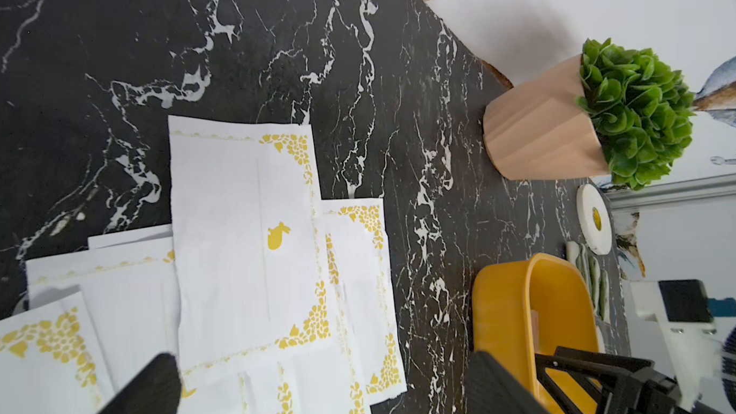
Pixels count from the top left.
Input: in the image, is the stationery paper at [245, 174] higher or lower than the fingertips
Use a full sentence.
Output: The stationery paper at [245, 174] is higher in the image.
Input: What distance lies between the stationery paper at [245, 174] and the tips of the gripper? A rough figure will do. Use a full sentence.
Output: The distance from the fingertips to the stationery paper at [245, 174] is 6 in.
